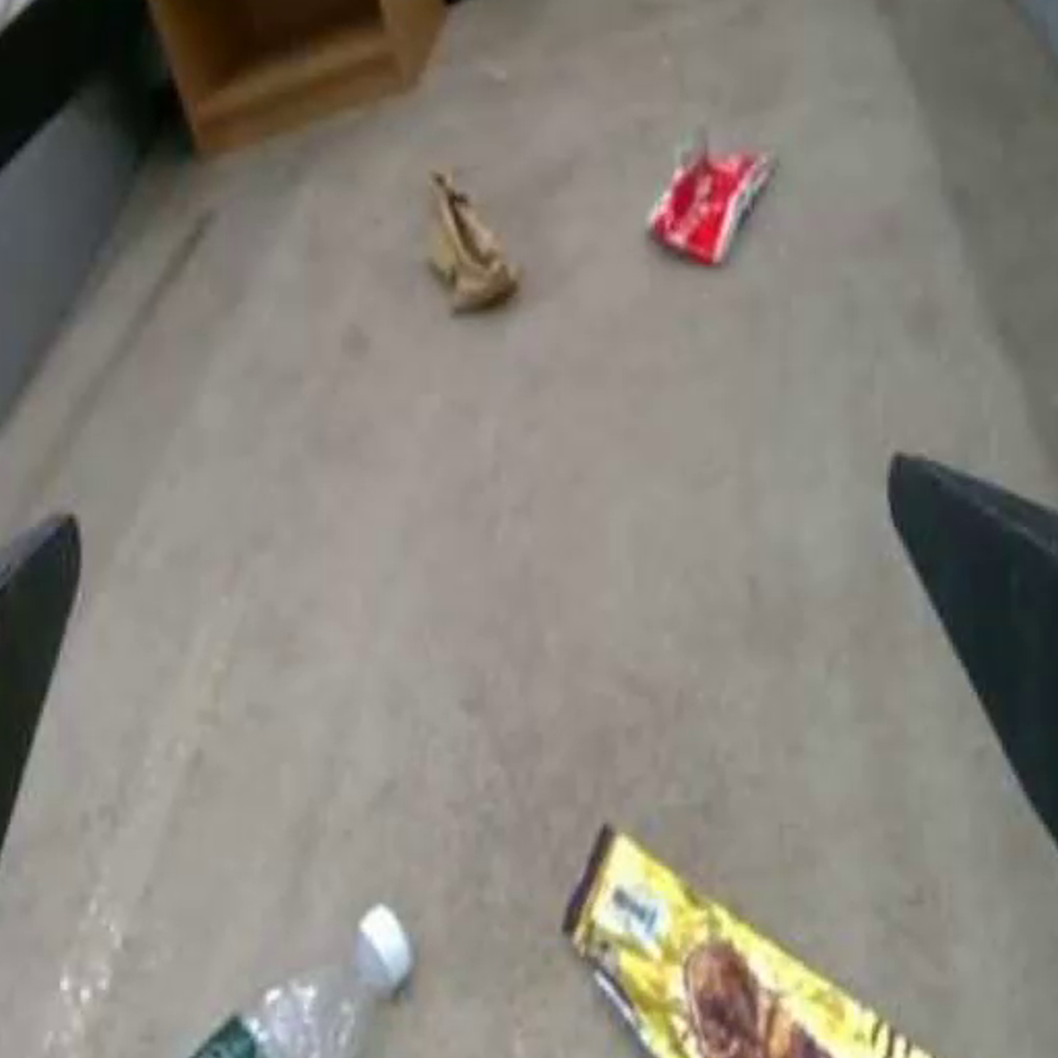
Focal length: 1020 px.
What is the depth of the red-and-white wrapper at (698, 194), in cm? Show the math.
Physical span ≈ 7.9 cm
Opposite edges: (670, 179), (744, 219)
Span in pixels = √((744 − 670)² + (219 − 179)²) = 84 px
Depth = focal length × physical span / span in pixels = 1020 × 7.9 / 84 = 95.9 cm
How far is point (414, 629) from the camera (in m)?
0.769
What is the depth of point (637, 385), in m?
0.879
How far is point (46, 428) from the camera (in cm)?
125.2
